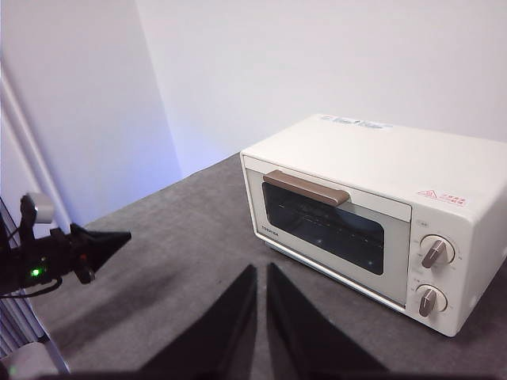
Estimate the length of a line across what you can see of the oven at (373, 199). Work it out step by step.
Physical span ≈ 27.0 cm
Edges: (360, 291), (385, 125)
Span in the image = √((385 − 360)² + (291 − 125)²) = 168 px
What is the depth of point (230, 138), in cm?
121.4
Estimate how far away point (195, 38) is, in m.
1.11
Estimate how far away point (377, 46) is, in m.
0.74
